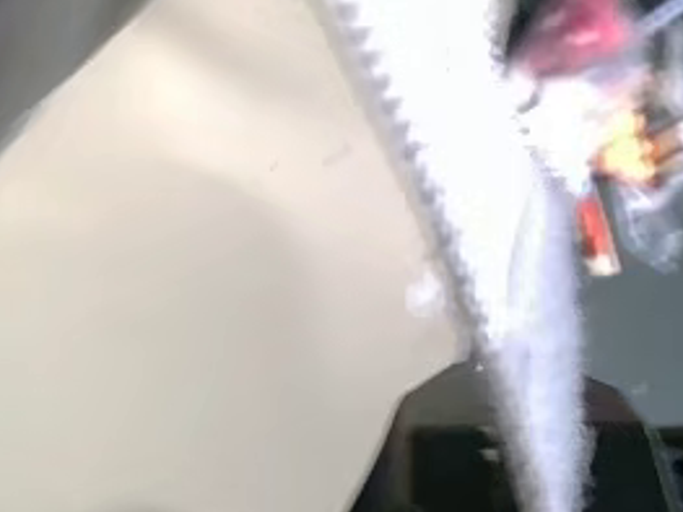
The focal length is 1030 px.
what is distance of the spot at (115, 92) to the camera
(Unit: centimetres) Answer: Approximately 13.4 cm.
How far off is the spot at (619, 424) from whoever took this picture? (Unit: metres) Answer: Approximately 0.073 m.
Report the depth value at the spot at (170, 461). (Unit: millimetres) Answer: Approximately 118 mm.
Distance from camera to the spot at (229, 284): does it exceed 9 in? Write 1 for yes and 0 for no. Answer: 0
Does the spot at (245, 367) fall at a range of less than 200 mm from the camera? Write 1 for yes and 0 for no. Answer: 1
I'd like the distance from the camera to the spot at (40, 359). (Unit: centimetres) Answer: Approximately 11.2 cm.
